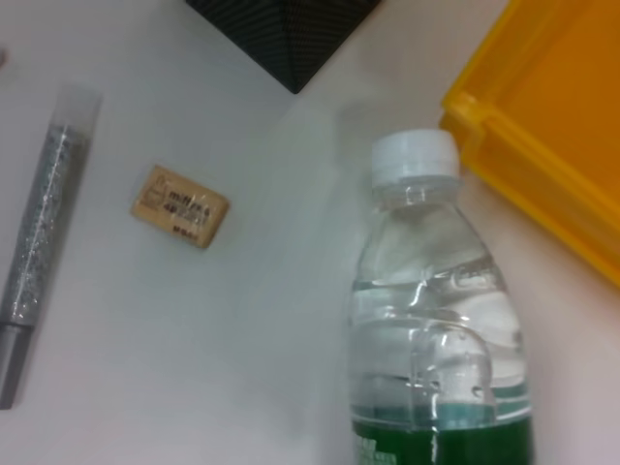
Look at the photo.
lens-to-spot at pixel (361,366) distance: 191 millimeters.
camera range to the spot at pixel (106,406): 225 millimeters.
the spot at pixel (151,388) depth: 226 millimeters.
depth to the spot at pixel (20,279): 224 millimeters.
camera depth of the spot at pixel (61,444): 223 millimeters.
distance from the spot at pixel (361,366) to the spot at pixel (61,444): 121 millimeters.
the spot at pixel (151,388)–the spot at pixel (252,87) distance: 127 millimeters.
